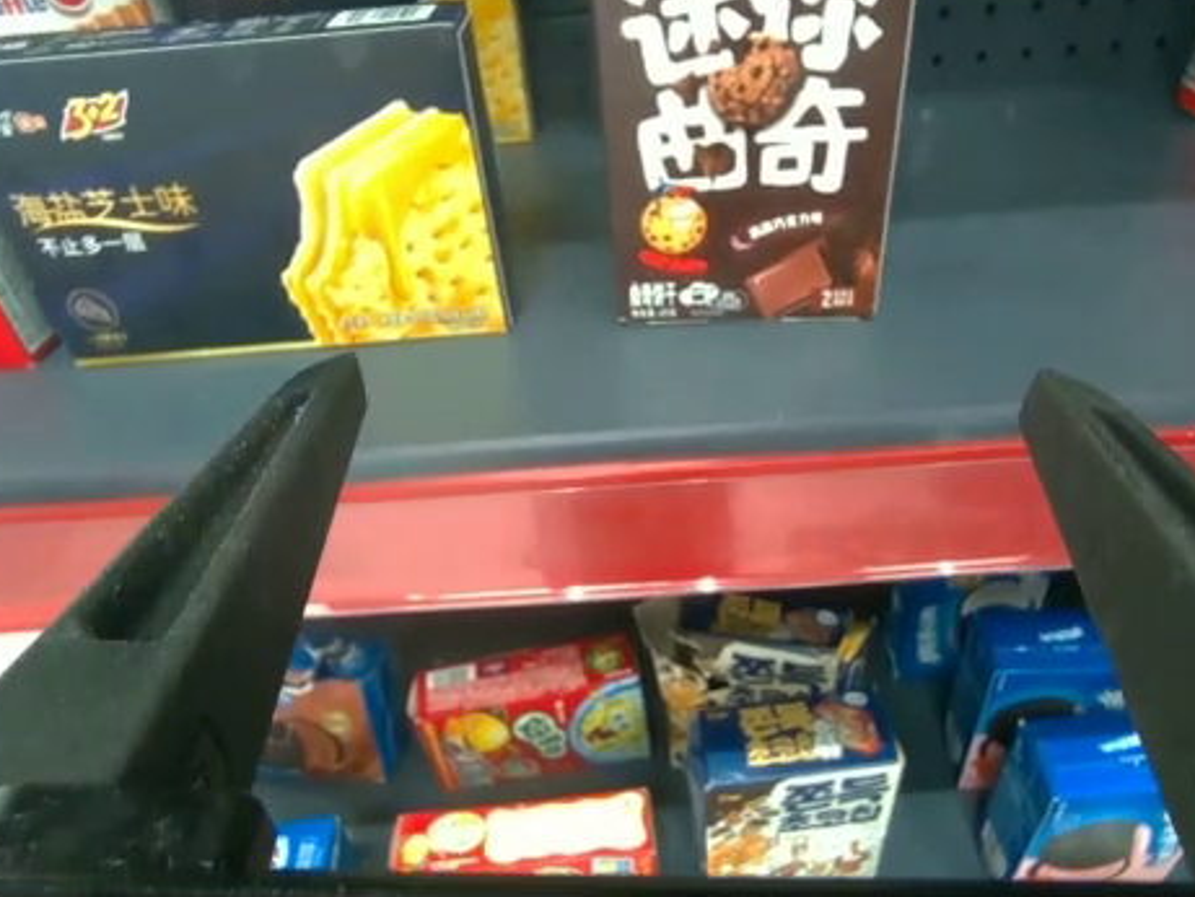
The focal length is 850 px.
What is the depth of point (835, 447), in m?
0.259
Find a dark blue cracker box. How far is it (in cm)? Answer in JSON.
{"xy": [237, 185], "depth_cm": 26.9}
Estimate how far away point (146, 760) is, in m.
0.068
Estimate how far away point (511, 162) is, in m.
0.439
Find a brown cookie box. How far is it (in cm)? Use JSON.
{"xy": [760, 133], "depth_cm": 26.2}
